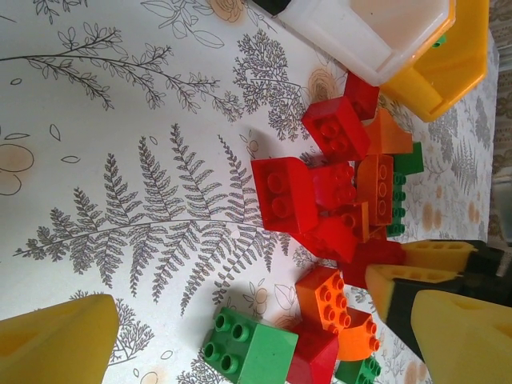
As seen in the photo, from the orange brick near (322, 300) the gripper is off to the left.
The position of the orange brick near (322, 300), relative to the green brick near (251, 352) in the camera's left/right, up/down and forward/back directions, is 4.9 cm right, 0.7 cm up and 5.9 cm forward.
